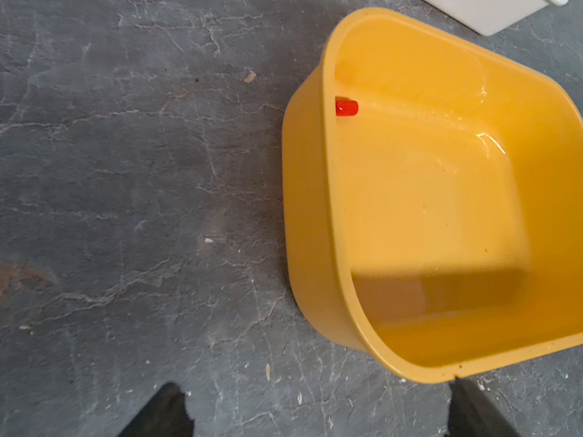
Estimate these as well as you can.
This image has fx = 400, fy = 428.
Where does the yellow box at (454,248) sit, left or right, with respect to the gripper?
right
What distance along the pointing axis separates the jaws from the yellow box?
0.167 m
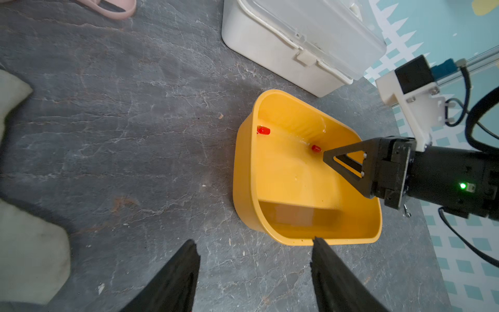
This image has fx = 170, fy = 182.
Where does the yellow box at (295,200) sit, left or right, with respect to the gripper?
right
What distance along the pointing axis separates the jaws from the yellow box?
0.141 m
